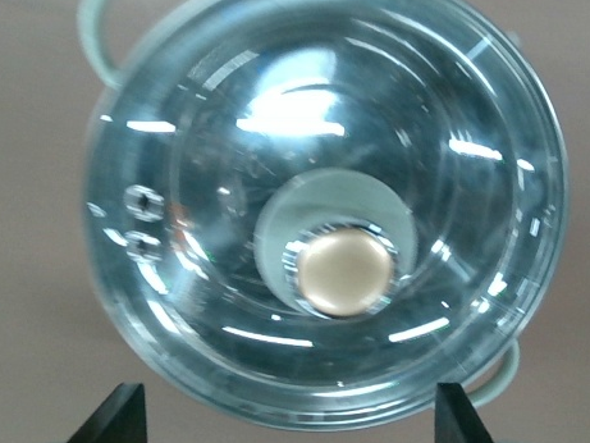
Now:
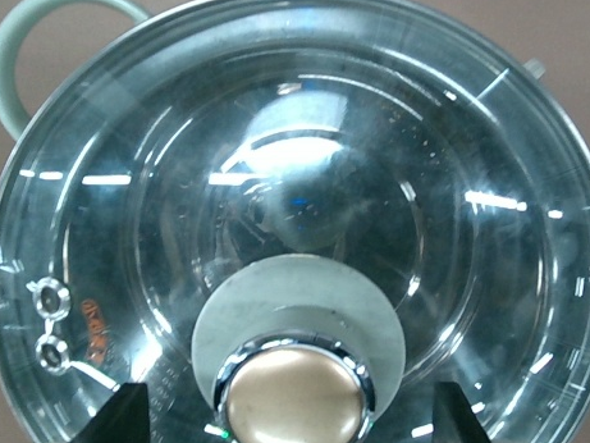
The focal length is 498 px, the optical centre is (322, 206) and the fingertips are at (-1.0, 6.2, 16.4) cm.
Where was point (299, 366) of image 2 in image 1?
[349, 242]
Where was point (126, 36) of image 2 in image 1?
out of view
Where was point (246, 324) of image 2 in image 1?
[303, 219]
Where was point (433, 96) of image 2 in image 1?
[428, 58]
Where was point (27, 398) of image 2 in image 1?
[115, 292]
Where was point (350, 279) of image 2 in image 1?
[378, 188]
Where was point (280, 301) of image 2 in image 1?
[328, 203]
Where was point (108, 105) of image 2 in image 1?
[189, 54]
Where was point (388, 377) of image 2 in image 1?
[403, 262]
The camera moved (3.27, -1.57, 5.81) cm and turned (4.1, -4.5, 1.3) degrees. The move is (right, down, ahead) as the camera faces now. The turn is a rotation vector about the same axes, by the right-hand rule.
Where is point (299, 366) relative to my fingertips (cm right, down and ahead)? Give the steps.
Match in image 1: (349, 242)
Lens distortion: small
Corrected for the turn = (349, 242) rotated by (-4.1, 4.5, -1.3) degrees = (390, 277)
Parallax in x = 390 - 299 = 91 px
Pixels from centre = 390 - 322 = 68 px
Depth = (focal length * move right - pixels from centre * move ahead) / parallax = (498 * 3.27 - 68 * 5.81) / 91 = (1628.46 - 395.08) / 91 = 1233.38 / 91 = 13.6 cm
Right of the camera = (x - centre x) * depth / focal length = (299 - 322) * 13.6 / 498 = -0.6 cm
Down from the camera = (y - centre y) * depth / focal length = (366 - 206) * 13.6 / 498 = 4.4 cm
Offset = (right, down, depth) - fingertips = (-0.6, 4.4, 13.6) - (-1.0, 6.2, 16.4) = (0.4, -1.8, -2.8) cm
Between the fingers? no
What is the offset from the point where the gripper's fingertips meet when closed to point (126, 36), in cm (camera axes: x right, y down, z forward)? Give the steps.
Match in image 1: out of view, so can't triangulate
Depth: about 16.6 cm
Right of the camera = (x - centre x) * depth / focal length = (126 - 322) * 16.6 / 498 = -6.5 cm
Down from the camera = (y - centre y) * depth / focal length = (36 - 206) * 16.6 / 498 = -5.7 cm
Offset = (right, down, depth) - fingertips = (-6.5, -5.7, 16.6) - (-1.0, 6.2, 16.4) = (-5.5, -11.9, 0.2) cm
Between the fingers? no
